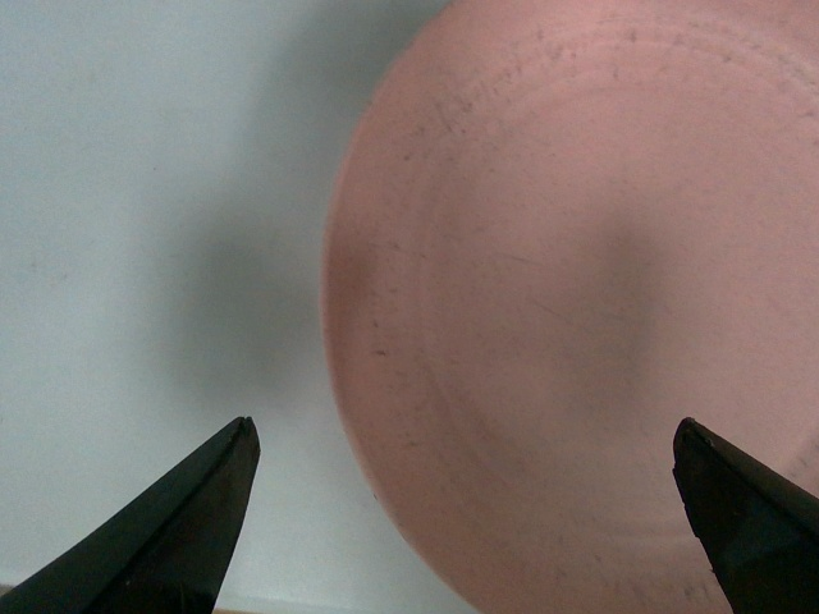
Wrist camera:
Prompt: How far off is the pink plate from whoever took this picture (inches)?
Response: ~6.8 inches.

